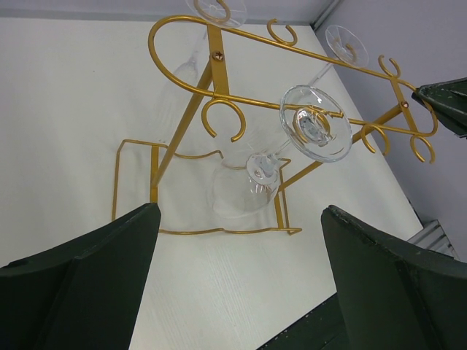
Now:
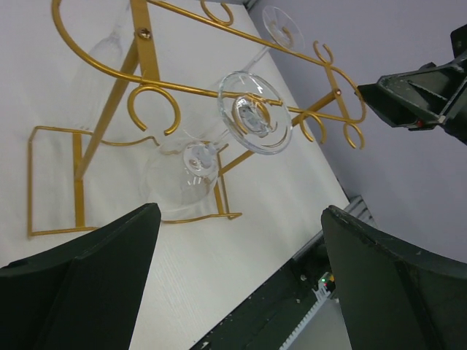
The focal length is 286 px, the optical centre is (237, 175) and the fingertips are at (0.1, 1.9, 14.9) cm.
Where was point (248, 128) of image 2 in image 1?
[308, 138]
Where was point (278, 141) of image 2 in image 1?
[338, 150]
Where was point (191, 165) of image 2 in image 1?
[254, 174]
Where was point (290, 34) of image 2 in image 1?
[353, 50]
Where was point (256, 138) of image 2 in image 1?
[316, 147]
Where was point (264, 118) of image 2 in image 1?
[324, 128]
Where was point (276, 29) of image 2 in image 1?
[339, 46]
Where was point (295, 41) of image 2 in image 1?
[359, 56]
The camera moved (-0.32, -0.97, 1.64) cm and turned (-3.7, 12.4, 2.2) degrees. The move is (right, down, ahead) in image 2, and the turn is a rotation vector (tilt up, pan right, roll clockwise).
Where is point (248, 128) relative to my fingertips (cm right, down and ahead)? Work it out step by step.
Same point in image 1: (308, 138)
Lens distortion: small
Without the rotation = (308, 138) rotated by (3.7, -12.4, -2.2) degrees = (243, 119)
Parallax in y = 119 - 128 = -9 px, too small to triangulate
Depth by eye ≈ 20.4 cm
Right of the camera = (x - centre x) · depth / focal length = (248 - 237) · 20.4 / 286 = 0.8 cm
Down from the camera = (y - centre y) · depth / focal length = (128 - 175) · 20.4 / 286 = -3.4 cm
From the fingertips = (right, down, depth) - fingertips = (0.8, -3.4, 20.4) - (0.1, 1.9, 14.9) = (0.7, -5.3, 5.5) cm
Is that point where the fingertips would close? no
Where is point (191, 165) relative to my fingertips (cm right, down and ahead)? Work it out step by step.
Same point in image 1: (254, 174)
Lens distortion: small
Without the rotation = (254, 174) rotated by (3.7, -12.4, -2.2) degrees = (191, 156)
Parallax in y = 156 - 165 = -9 px, too small to triangulate
Depth by eye ≈ 27.8 cm
Right of the camera = (x - centre x) · depth / focal length = (191 - 237) · 27.8 / 286 = -4.5 cm
Down from the camera = (y - centre y) · depth / focal length = (165 - 175) · 27.8 / 286 = -1.0 cm
From the fingertips = (right, down, depth) - fingertips = (-4.5, -1.0, 27.8) - (0.1, 1.9, 14.9) = (-4.6, -2.9, 12.9) cm
Is that point where the fingertips would close? no
